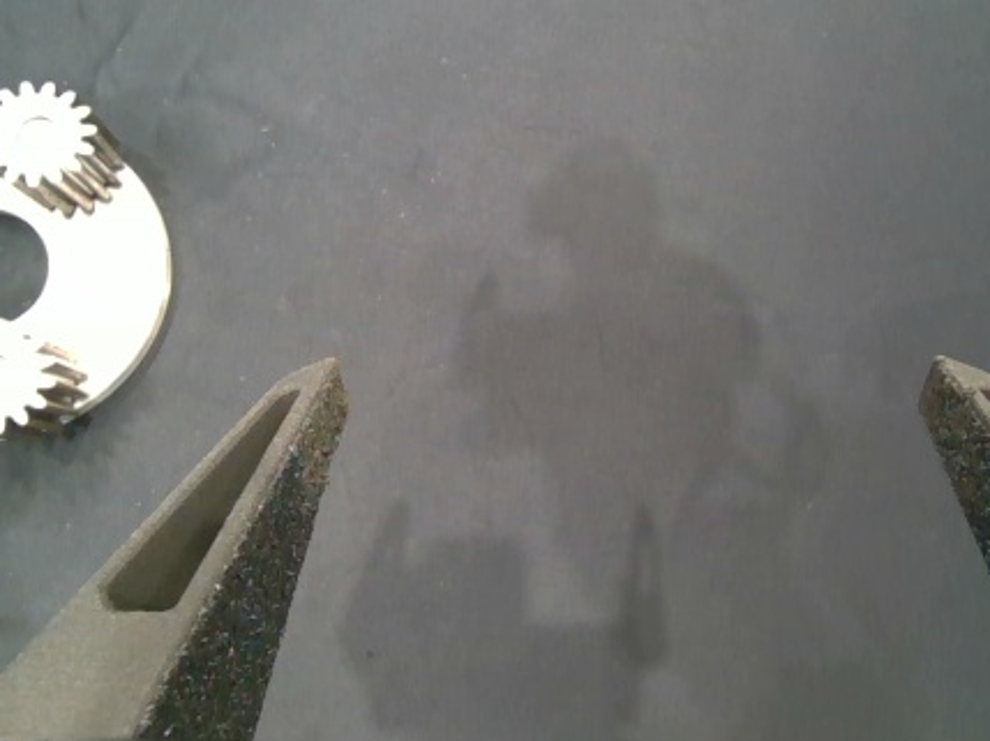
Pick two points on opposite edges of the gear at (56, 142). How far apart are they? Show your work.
Actual span ≈ 4.0 cm
Edge pixels: (23, 189), (82, 106)
Span in pixels = √((82 − 23)² + (189 − 106)²) = 102 px
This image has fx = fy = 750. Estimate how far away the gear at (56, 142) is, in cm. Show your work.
Distance from the camera = focal length × actual span ÷ span in pixels = 750 × 4.0 ÷ 102 = 29.4 cm
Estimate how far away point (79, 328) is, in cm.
30.0
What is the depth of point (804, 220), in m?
0.36
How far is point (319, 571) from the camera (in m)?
0.31
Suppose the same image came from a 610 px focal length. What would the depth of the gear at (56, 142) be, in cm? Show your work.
Distance from the camera = focal length × actual span ÷ span in pixels = 610 × 4.0 ÷ 102 = 23.9 cm
